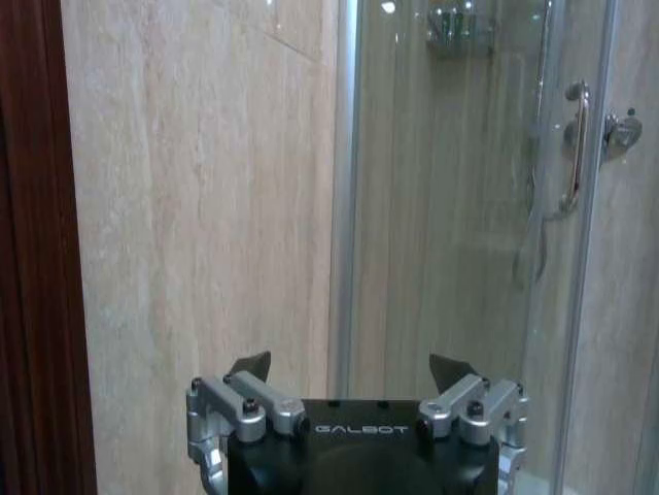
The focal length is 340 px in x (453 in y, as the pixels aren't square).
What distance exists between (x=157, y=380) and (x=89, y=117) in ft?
0.769

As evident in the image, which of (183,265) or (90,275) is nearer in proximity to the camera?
(90,275)

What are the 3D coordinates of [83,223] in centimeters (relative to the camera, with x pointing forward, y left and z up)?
(32.9, 24.6, 2.1)

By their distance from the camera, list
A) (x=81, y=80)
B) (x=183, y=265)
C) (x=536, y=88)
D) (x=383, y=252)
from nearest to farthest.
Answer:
1. (x=81, y=80)
2. (x=183, y=265)
3. (x=536, y=88)
4. (x=383, y=252)

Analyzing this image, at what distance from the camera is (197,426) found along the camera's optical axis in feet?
0.508

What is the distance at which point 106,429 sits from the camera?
14.45 inches

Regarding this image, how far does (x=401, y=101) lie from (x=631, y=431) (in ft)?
3.911

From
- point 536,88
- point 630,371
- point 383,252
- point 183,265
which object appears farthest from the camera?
point 630,371

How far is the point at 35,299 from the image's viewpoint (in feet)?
0.954

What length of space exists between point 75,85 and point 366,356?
0.609 m

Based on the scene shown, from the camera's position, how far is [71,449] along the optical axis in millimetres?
325

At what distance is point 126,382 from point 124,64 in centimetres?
25.9

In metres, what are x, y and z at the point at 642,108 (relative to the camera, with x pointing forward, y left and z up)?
(1.073, -0.982, 0.341)

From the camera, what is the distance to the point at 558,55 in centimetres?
54.0

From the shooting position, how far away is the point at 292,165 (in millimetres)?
598

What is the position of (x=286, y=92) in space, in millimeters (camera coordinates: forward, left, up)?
(566, 80, 201)

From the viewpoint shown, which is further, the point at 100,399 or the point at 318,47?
the point at 318,47

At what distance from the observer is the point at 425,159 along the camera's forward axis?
25.89 inches

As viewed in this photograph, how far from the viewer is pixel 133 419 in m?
0.392

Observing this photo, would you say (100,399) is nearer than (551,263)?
Yes

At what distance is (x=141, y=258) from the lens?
0.382 metres

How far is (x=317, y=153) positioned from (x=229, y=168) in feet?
0.737

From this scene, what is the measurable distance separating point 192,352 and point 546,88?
62.9 cm
